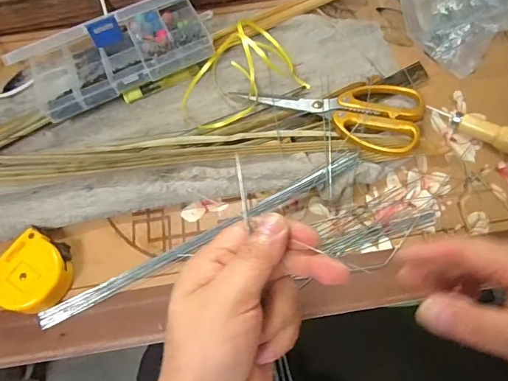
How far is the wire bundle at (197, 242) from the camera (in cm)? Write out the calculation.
Endpoints: (39, 324), (360, 156)
Real size ~ 31.0 cm
Size in the image = sqrt((360 - 39)**2 + (324 - 156)**2) = 362 px
Focal length ~ 420 px
Depth = focal length * real size / size in the image = 420 * 31.0 / 362 = 36.0 cm
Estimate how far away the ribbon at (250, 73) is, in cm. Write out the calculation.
Endpoints: (185, 112), (281, 45)
Real size ~ 11.5 cm
Size in the image = sqrt((281 - 185)**2 + (112 - 45)**2) = 117 px
Depth = focal length * real size / size in the image = 420 * 11.5 / 117 = 41.3 cm
